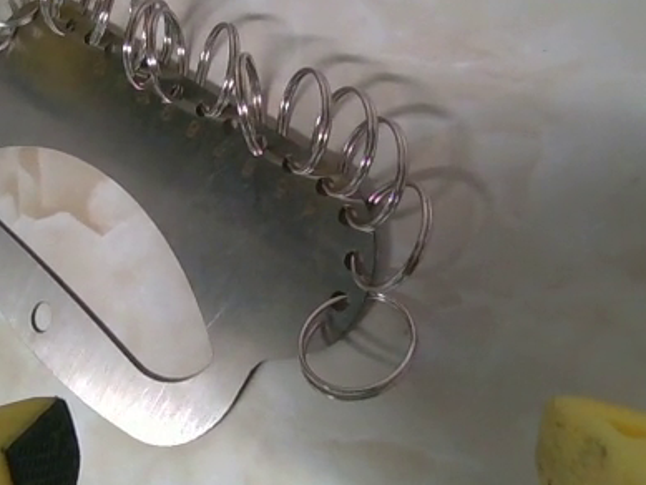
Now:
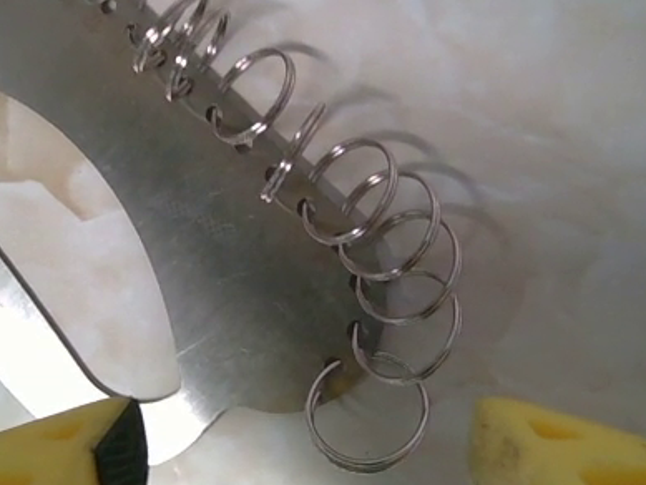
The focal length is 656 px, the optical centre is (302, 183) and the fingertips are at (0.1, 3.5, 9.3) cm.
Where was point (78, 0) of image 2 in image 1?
[87, 53]
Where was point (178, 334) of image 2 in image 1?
[204, 308]
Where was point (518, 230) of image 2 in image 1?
[462, 149]
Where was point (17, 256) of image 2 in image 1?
[65, 278]
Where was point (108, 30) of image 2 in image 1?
[113, 69]
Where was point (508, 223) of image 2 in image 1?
[453, 145]
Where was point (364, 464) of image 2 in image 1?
[358, 391]
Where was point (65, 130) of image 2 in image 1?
[89, 160]
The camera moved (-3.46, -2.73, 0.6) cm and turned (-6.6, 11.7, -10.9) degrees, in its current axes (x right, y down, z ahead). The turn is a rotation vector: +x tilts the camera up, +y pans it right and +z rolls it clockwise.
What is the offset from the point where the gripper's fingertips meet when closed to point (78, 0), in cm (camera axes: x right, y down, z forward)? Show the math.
In image 1: (87, 53)
Lens distortion: small
With the camera's turn undone = (87, 53) rotated by (6.6, -11.7, 10.9) degrees = (-43, -101)
Disparity in x = -43 - 78 = -121 px
Pixels from centre = -43 - 302 = -345 px
Depth = (focal length × move right - pixels from centre × move ahead) / disparity = (656 × (-3.46) - (-345) × 0.6) / (-121) = (-2269.76 - (-207)) / (-121) = -2062.76 / (-121) = 17.0 cm
Right of the camera = (x - centre x) × depth / focal length = (78 - 302) × 17.0 / 656 = -5.8 cm
Down from the camera = (y - centre y) × depth / focal length = (0 - 183) × 17.0 / 656 = -4.7 cm
From the fingertips = (right, down, depth) - fingertips = (-5.8, -4.7, 17.0) - (0.1, 3.5, 9.3) = (-5.9, -8.2, 7.7) cm
Between the fingers? no
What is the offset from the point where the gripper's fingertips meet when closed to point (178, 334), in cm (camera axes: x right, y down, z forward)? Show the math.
In image 1: (204, 308)
Lens distortion: small
With the camera's turn undone = (204, 308) rotated by (6.6, -11.7, 10.9) degrees = (48, 201)
Disparity in y = 201 - 334 = -133 px
Pixels from centre = 201 - 183 = 18 px
Depth = (focal length × move down - pixels from centre × move ahead) / disparity = (656 × (-2.73) - 18 × 0.6) / (-133) = (-1790.88 - 10.8) / (-133) = -1801.68 / (-133) = 13.5 cm
Right of the camera = (x - centre x) × depth / focal length = (178 - 302) × 13.5 / 656 = -2.6 cm
Down from the camera = (y - centre y) × depth / focal length = (334 - 183) × 13.5 / 656 = 3.1 cm
From the fingertips = (right, down, depth) - fingertips = (-2.6, 3.1, 13.5) - (0.1, 3.5, 9.3) = (-2.7, -0.4, 4.2) cm
Between the fingers? no
